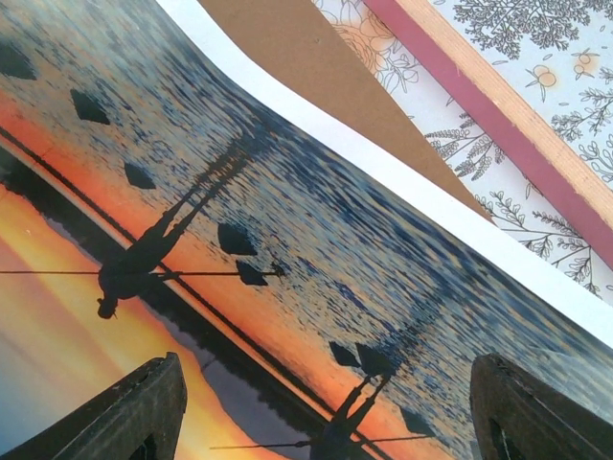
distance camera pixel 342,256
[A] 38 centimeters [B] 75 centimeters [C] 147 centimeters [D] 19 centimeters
[D] 19 centimeters
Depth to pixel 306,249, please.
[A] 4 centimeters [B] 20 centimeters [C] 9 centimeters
[B] 20 centimeters
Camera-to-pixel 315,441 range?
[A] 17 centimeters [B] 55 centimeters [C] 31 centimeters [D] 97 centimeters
[A] 17 centimeters
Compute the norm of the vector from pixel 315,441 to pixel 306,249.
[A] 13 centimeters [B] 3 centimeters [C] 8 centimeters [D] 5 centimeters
[C] 8 centimeters
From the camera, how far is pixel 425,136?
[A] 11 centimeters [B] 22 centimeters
[B] 22 centimeters
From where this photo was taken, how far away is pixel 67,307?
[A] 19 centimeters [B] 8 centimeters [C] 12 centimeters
[A] 19 centimeters
